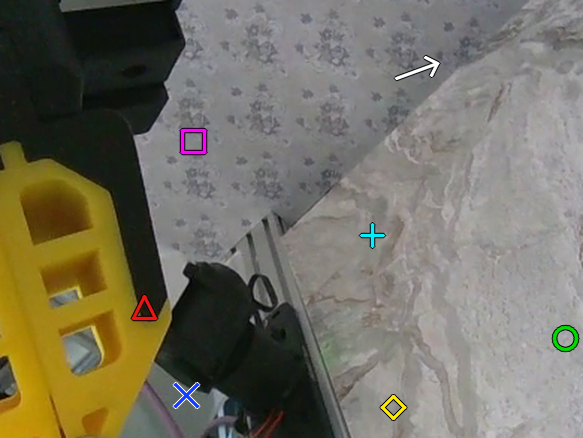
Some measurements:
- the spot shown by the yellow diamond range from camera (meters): 0.403
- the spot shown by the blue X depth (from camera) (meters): 0.629
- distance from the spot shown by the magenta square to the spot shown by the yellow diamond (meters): 0.427
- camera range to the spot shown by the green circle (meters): 0.343
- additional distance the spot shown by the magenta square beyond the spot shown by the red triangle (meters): 0.602
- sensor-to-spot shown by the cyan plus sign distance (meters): 0.565
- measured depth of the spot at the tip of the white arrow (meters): 0.727
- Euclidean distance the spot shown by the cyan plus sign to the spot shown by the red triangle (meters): 0.467
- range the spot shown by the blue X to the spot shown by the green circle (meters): 0.418
